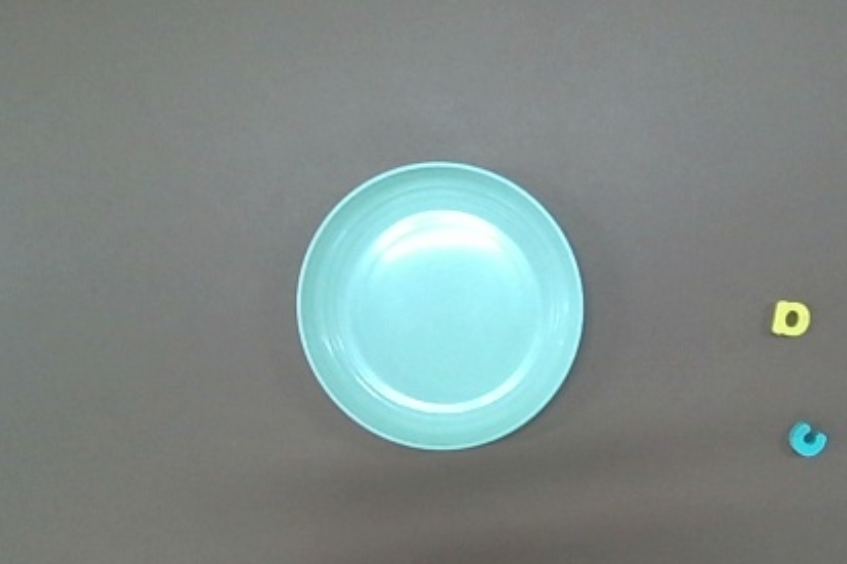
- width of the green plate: 19.7 centimeters.
